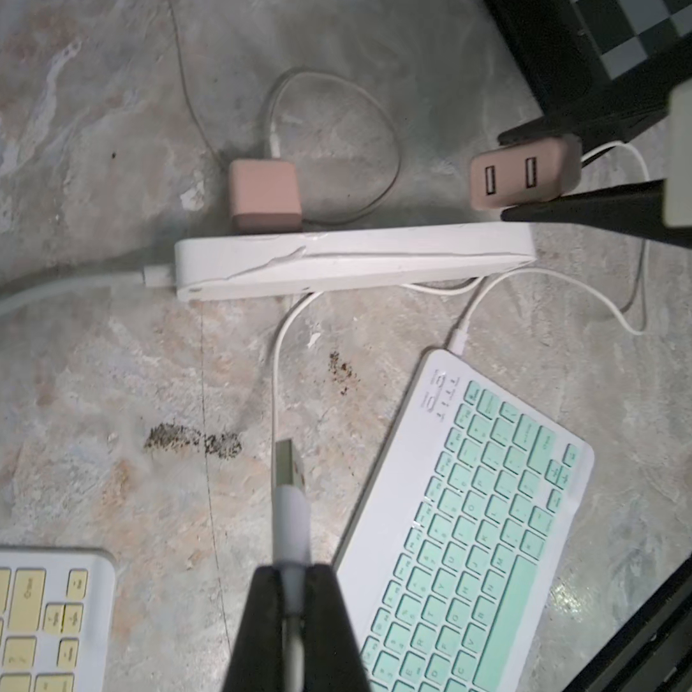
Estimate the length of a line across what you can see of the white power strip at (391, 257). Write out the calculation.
Actual span ≈ 21.9 cm
Endpoints: (174, 271), (533, 249)
Span in pixels = √((533 - 174)² + (271 - 249)²) = 360 px
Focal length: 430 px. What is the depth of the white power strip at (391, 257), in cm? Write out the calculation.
Distance = focal length · actual span / span in pixels = 430 · 21.9 / 360 = 26.2 cm
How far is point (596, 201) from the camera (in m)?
0.18
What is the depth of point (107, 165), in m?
0.26
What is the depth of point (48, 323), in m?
0.24
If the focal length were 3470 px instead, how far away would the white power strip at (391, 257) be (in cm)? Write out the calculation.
Distance = focal length · actual span / span in pixels = 3470 · 21.9 / 360 = 211.1 cm
